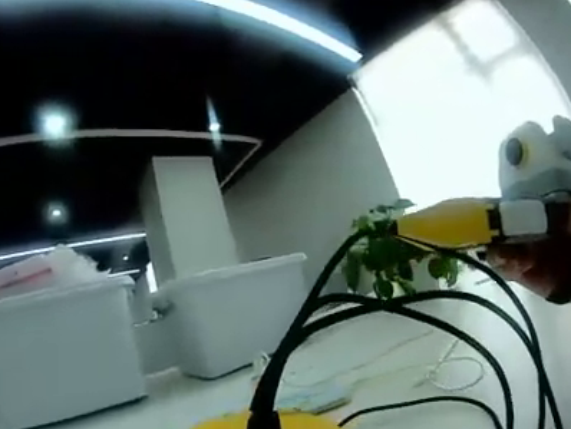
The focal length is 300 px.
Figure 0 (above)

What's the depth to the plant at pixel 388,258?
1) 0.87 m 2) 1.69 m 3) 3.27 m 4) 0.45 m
1) 0.87 m

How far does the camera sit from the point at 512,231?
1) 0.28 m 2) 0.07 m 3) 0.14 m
3) 0.14 m

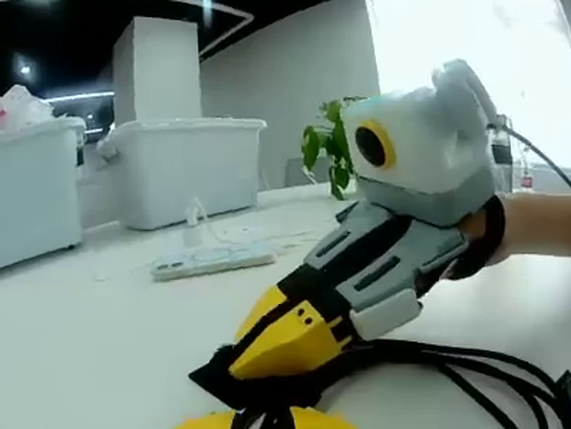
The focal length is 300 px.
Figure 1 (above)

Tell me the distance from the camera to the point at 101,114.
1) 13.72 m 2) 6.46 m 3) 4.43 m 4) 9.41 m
3) 4.43 m

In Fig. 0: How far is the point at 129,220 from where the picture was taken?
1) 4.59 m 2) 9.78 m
1) 4.59 m

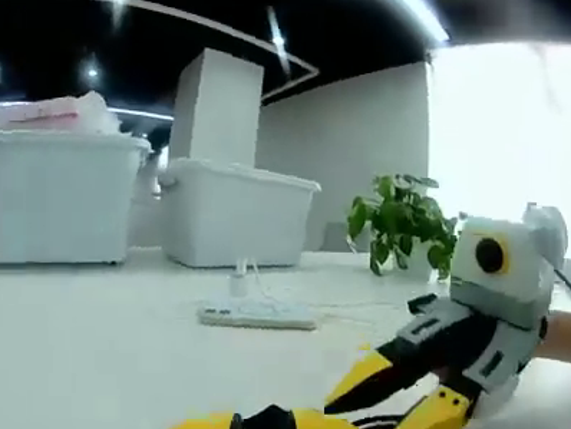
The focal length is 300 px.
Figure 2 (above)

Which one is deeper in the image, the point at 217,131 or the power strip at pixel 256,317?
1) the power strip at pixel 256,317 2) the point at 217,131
2) the point at 217,131

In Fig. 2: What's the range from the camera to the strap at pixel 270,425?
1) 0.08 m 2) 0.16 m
2) 0.16 m

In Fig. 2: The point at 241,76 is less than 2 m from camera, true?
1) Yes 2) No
2) No

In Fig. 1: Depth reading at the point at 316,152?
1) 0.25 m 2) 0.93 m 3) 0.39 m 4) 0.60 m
2) 0.93 m

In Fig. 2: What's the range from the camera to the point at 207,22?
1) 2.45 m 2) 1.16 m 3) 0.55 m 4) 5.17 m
1) 2.45 m

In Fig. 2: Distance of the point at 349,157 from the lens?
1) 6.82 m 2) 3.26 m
2) 3.26 m

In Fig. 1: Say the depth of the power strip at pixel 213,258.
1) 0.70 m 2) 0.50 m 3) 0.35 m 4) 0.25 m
3) 0.35 m

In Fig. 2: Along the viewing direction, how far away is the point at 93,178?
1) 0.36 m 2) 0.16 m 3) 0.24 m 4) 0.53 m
4) 0.53 m

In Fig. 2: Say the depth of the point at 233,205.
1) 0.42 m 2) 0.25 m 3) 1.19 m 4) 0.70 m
4) 0.70 m

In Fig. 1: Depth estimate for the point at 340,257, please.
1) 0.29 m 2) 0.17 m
2) 0.17 m

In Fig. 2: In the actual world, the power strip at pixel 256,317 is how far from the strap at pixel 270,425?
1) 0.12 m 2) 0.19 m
2) 0.19 m

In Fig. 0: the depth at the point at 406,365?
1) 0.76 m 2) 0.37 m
2) 0.37 m

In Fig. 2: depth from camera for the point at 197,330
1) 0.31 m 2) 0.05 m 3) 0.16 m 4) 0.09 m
1) 0.31 m

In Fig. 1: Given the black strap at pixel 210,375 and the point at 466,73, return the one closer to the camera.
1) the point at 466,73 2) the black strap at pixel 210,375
1) the point at 466,73

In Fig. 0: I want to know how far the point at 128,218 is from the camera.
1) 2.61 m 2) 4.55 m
2) 4.55 m

